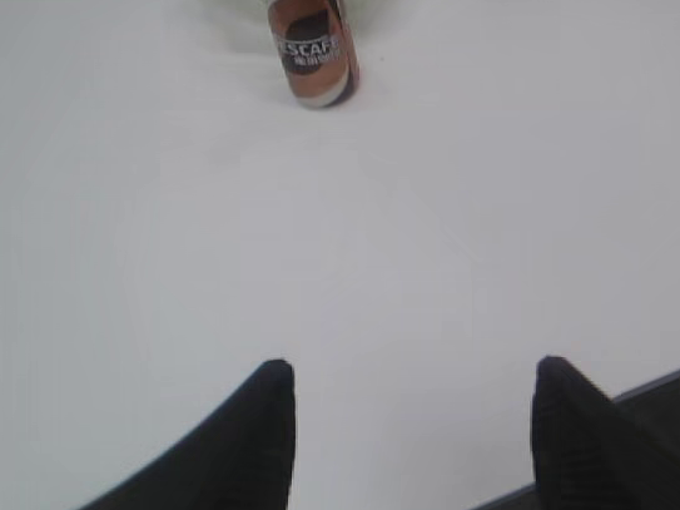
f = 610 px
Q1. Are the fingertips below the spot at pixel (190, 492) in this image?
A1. no

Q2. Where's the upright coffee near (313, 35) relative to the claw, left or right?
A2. left

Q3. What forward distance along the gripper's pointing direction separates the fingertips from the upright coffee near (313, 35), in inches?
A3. about 14.3 in

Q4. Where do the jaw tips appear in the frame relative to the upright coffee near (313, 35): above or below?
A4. below

